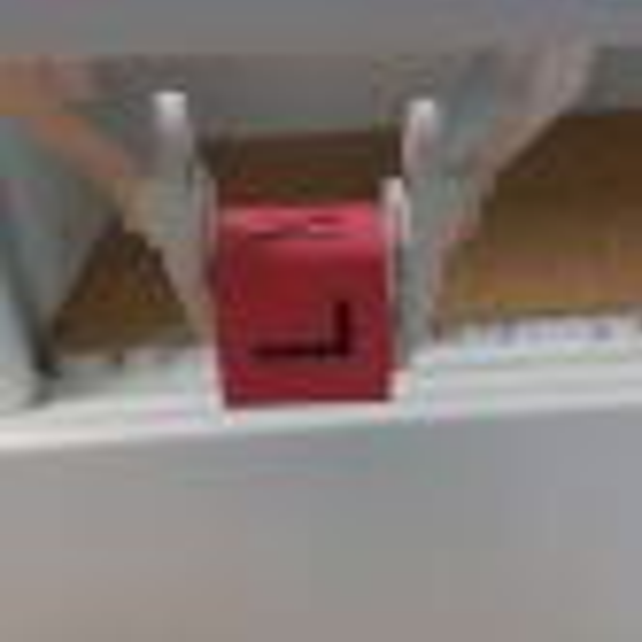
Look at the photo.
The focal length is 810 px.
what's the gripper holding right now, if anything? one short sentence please it's holding a red block with black letters on it.
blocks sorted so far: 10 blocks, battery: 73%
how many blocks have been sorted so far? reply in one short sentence 10 blocks have been sorted so far.
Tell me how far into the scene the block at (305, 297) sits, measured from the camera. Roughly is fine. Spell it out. seventeen centimetres
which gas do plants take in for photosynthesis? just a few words carbon dioxide
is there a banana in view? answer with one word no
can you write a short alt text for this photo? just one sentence a robot gripper holds a red lettered cube above a white-edged surface with a brown area behind it.
